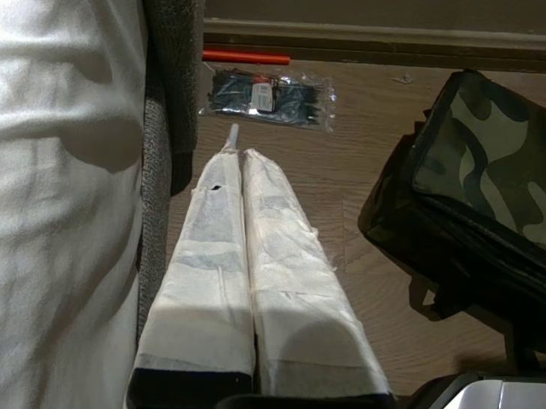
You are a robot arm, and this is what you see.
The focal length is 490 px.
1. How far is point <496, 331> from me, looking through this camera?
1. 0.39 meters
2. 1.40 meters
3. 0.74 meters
3.
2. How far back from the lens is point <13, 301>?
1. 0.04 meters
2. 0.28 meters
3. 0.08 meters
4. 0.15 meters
4.
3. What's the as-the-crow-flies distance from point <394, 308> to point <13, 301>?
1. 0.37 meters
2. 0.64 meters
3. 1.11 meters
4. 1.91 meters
2.
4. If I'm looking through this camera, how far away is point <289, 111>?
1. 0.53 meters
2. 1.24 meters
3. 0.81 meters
3.
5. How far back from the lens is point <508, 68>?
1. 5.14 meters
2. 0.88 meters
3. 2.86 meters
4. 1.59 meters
2.
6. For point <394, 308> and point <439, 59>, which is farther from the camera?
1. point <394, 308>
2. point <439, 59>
2.
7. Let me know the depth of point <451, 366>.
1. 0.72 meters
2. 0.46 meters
1.
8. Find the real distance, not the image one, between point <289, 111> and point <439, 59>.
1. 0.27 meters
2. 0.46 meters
1.
